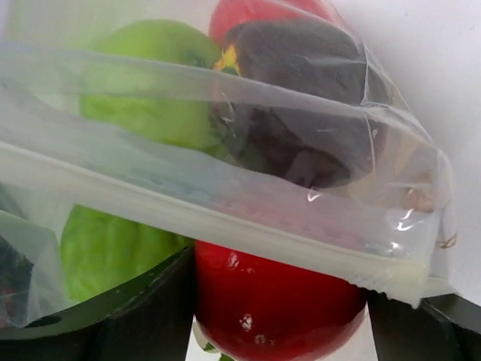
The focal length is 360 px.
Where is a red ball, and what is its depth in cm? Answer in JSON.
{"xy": [274, 315], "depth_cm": 11.1}
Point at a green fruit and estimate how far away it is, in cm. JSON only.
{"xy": [107, 250], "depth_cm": 14.3}
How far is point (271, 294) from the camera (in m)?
0.11
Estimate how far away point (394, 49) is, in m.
0.24
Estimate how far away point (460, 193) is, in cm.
22.3
